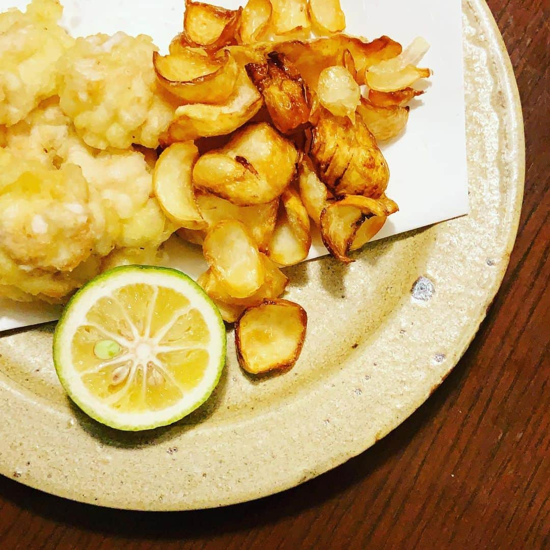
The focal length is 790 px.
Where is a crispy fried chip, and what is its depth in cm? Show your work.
Location: (335, 54)
Opposite edges: (273, 48), (401, 49)
Span in the image = √((401 - 273)² + (49 - 48)²) = 128 px
Real span ≈ 3.5 cm
Depth = focal length · real span / span in the image = 790 · 3.5 / 128 = 21.6 cm
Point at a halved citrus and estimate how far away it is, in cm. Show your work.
Location: (139, 348)
Opposite edges: (56, 369), (223, 325)
Span in the image = √((223 - 56)² + (369 - 325)²) = 173 px
Real span ≈ 4.5 cm
Depth = focal length · real span / span in the image = 790 · 4.5 / 173 = 20.5 cm
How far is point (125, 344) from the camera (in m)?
0.21
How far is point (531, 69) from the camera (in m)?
0.25
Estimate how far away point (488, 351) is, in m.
0.24
